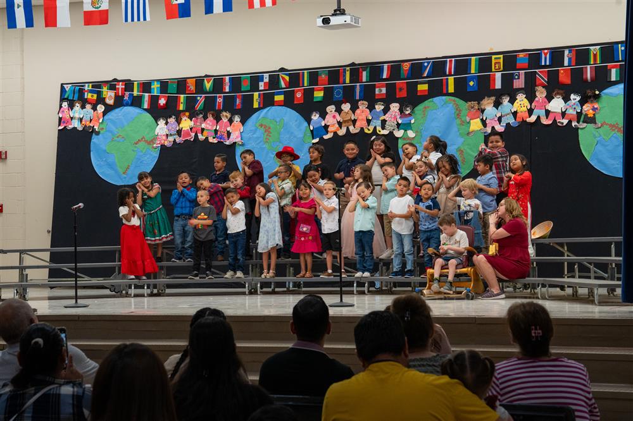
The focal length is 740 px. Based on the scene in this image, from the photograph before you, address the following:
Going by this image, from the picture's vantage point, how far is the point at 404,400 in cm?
247

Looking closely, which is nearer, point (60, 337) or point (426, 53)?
point (60, 337)

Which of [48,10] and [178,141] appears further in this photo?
[178,141]

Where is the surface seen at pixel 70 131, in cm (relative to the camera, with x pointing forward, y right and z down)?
(1202, -401, -130)

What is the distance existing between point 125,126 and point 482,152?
19.4 feet

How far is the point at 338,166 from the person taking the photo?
31.6ft

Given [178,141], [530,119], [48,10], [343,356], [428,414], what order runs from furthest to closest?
[178,141] → [530,119] → [48,10] → [343,356] → [428,414]

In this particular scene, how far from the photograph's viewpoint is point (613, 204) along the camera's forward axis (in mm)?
9406

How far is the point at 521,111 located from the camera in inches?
380

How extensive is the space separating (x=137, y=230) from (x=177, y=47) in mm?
3719

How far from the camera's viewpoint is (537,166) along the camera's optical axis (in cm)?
967

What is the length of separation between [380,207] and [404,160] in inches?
26.7

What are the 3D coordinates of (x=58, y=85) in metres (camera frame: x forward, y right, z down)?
(12.23, -4.28, -2.08)

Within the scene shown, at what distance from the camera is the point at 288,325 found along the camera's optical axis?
6.15m

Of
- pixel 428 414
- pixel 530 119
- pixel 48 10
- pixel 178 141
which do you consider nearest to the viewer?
pixel 428 414

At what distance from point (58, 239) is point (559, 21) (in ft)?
26.9

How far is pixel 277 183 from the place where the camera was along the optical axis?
9.62 meters

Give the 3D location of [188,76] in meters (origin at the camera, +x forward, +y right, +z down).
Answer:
(11.66, -2.03, -2.12)

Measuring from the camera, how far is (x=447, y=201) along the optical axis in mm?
8414

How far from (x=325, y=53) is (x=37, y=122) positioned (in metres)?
5.02

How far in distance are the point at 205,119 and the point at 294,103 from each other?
145 centimetres

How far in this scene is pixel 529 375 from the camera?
118 inches

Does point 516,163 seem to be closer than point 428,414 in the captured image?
No
